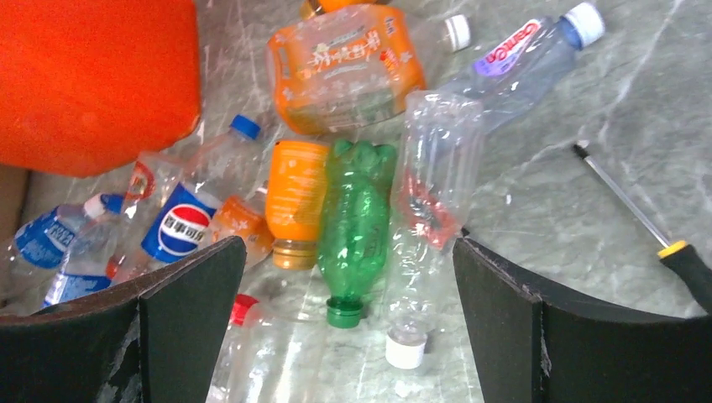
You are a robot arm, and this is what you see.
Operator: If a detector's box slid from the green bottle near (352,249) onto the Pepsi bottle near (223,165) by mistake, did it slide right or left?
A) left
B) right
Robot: A)
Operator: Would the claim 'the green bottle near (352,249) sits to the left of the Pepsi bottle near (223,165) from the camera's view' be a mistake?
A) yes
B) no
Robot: A)
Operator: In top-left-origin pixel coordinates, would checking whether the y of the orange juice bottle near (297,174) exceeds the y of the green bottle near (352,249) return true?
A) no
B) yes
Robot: A)
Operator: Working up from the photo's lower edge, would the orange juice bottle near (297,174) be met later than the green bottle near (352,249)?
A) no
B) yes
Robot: B)
